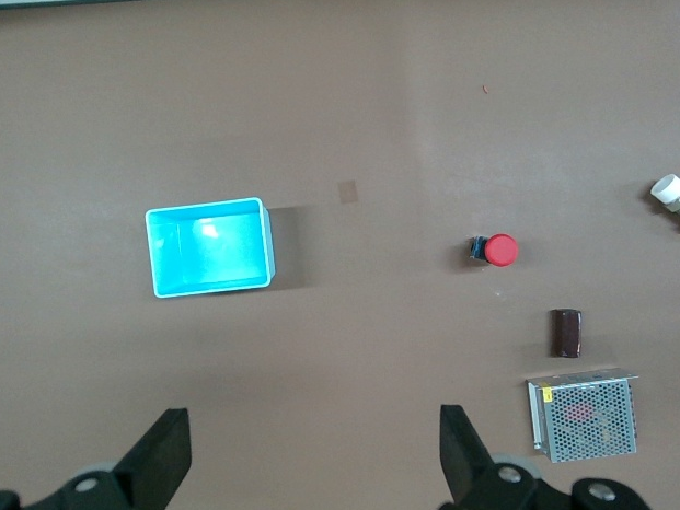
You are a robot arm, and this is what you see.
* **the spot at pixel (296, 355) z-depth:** 0.590 meters.
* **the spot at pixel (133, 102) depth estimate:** 0.584 meters.
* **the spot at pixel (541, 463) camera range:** 0.581 meters.
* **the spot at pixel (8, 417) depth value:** 0.610 meters.
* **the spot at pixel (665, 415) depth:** 0.572 meters.
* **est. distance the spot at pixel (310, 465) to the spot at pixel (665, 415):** 0.494 meters.
